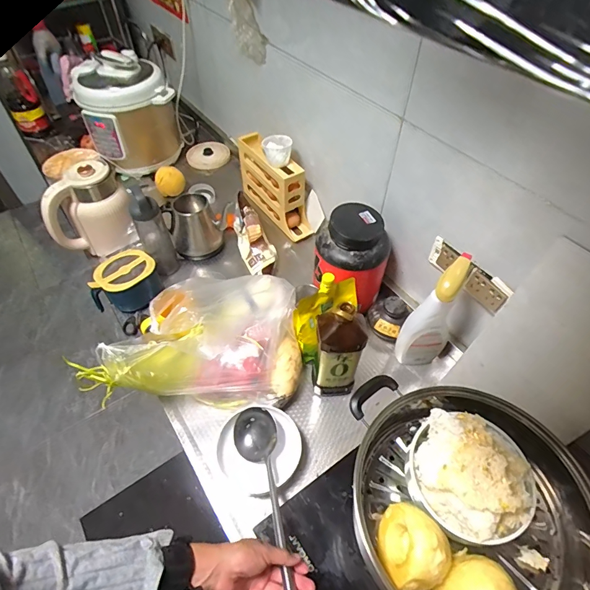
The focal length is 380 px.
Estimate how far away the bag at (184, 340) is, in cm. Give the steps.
Opposite edges: (67, 361), (301, 361)
Real span ≈ 47.8 cm
Span in the image = 301 - 67 = 234 px
Distance from the camera = focal length × real span / span in the image = 380 × 47.8 / 234 = 77.6 cm
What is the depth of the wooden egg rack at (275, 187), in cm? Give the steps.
Opposite edges: (239, 158), (313, 231)
Real span ≈ 29.9 cm
Span in the image = √((313 - 239)² + (231 - 158)²) = 104 px
Distance from the camera = focal length × real span / span in the image = 380 × 29.9 / 104 = 109.2 cm
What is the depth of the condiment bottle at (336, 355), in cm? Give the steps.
Opposite edges: (345, 303), (334, 396)
Real span ≈ 17.3 cm
Span in the image = √((345 - 334)² + (396 - 303)²) = 94 px
Distance from the camera = focal length × real span / span in the image = 380 × 17.3 / 94 = 69.9 cm
